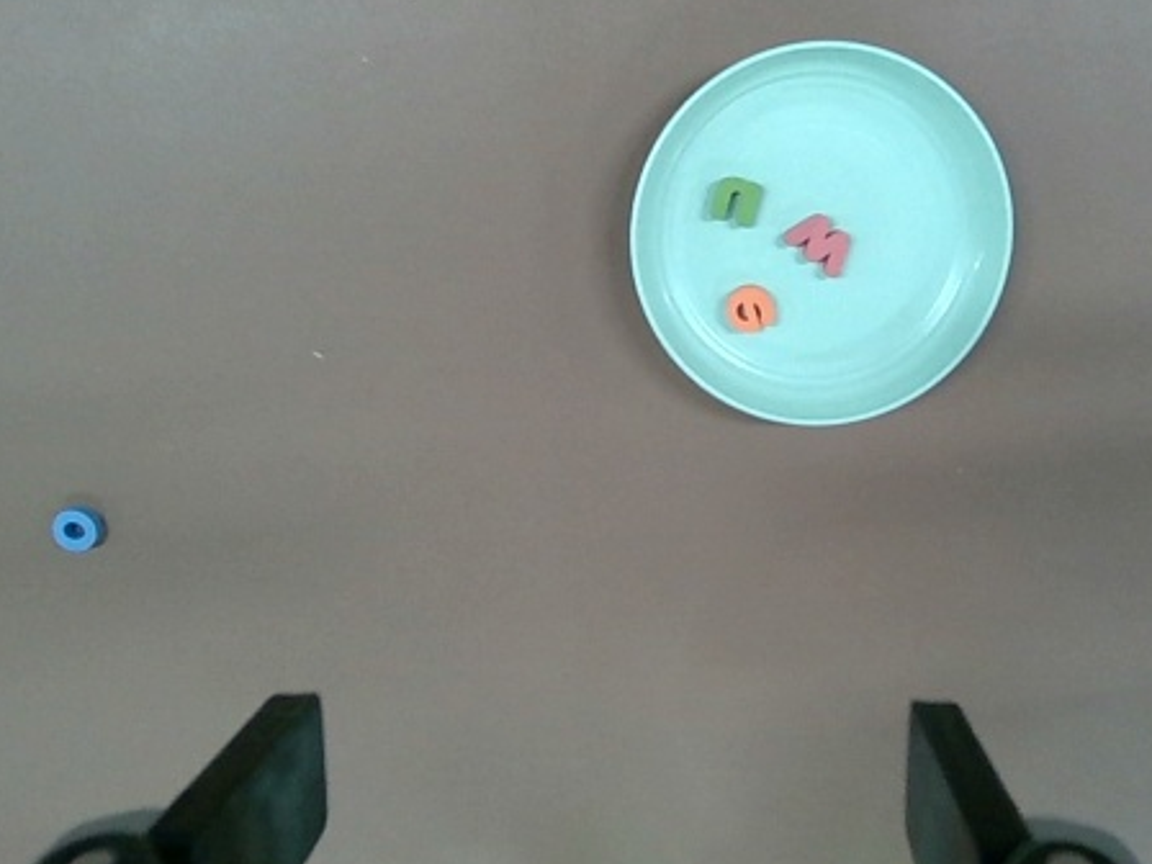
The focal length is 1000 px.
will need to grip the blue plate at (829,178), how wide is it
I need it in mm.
Maybe 197mm.
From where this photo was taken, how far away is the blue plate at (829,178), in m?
Its depth is about 0.525m.
